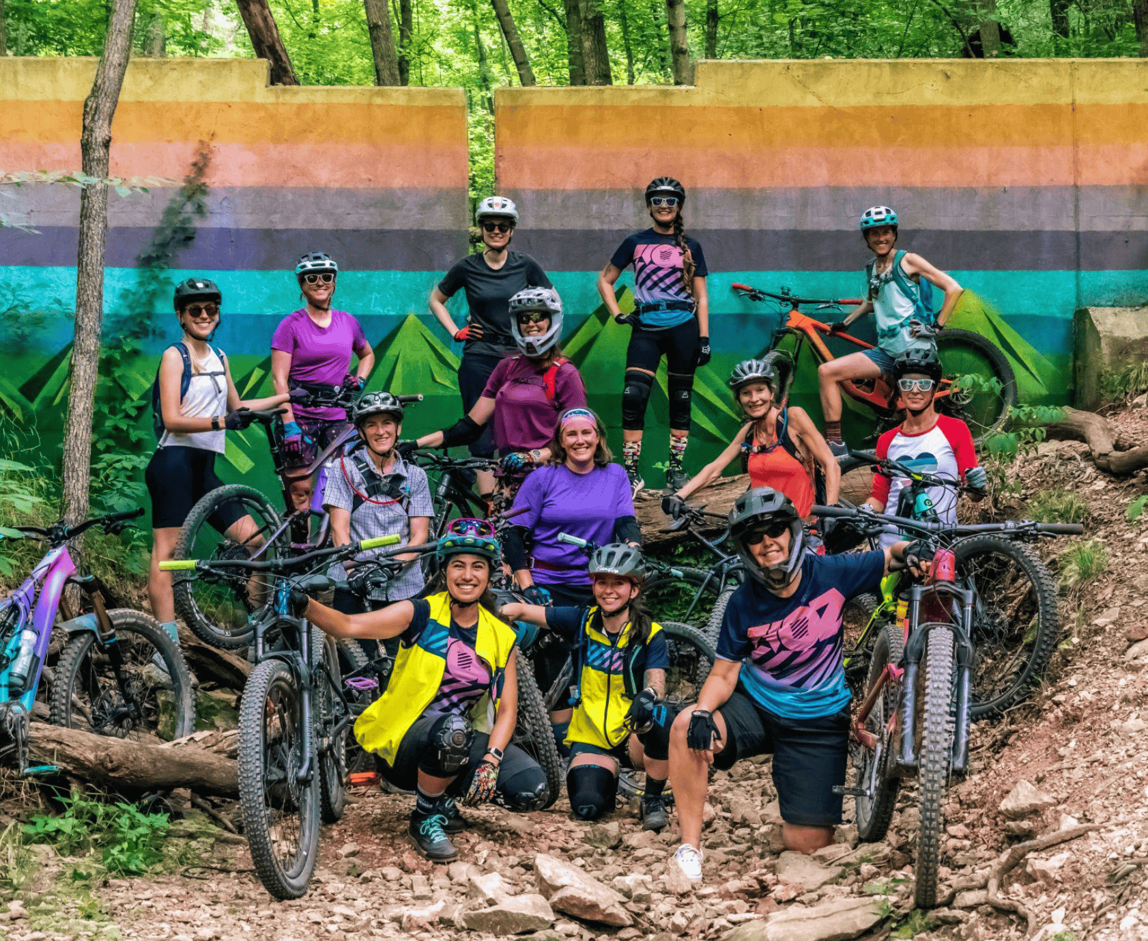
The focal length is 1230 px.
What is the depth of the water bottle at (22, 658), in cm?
546.1
